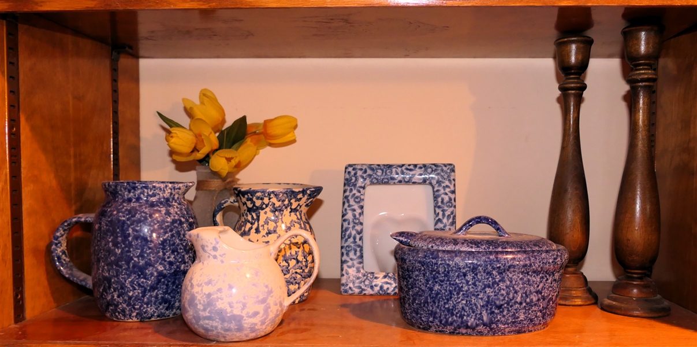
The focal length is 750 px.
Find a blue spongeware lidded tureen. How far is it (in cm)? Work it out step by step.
Location: (478, 280)
Edge pixels: (397, 276), (561, 284)
Apparent size = sqrt((561 - 397)^2 + (284 - 276)^2) = 164 px
Actual size: about 21.6 cm
Distance from the camera = focal length * actual size / apparent size = 750 * 21.6 / 164 = 98.8 cm
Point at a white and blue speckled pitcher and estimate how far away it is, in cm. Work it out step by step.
Location: (134, 249)
Edge pixels: (114, 319), (155, 181)
Apparent size = sqrt((155 - 114)^2 + (319 - 181)^2) = 144 px
Actual size: about 20.5 cm
Distance from the camera = focal length * actual size / apparent size = 750 * 20.5 / 144 = 106.8 cm
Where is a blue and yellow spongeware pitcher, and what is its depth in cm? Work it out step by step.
Location: (275, 223)
Edge pixels: (251, 184), (309, 290)
Apparent size = sqrt((309 - 251)^2 + (290 - 184)^2) = 121 px
Actual size: about 18.4 cm
Distance from the camera = focal length * actual size / apparent size = 750 * 18.4 / 121 = 114.0 cm
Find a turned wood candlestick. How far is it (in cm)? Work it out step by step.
Location: (638, 188)
Edge pixels: (633, 316), (642, 25)
Apparent size = sqrt((642 - 633)^2 + (316 - 25)^2) = 291 px
Actual size: about 42.6 cm
Distance from the camera = focal length * actual size / apparent size = 750 * 42.6 / 291 = 109.8 cm
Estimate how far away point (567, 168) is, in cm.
115.7
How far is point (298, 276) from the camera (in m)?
1.142
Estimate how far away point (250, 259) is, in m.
0.988
